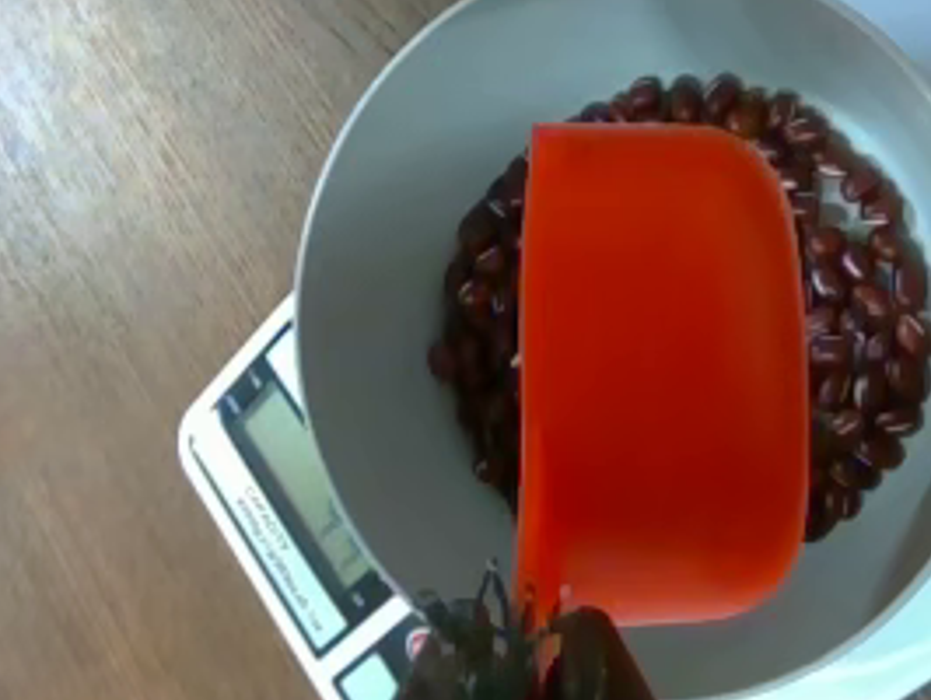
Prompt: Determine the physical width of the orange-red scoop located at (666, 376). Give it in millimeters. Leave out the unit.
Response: 28

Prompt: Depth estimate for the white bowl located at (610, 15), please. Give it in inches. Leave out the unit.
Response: 8.0

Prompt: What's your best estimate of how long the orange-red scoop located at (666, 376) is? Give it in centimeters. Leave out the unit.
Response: 5.1

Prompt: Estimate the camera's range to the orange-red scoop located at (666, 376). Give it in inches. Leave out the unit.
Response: 4.3

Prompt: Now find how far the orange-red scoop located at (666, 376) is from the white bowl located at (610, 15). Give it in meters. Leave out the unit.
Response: 0.107

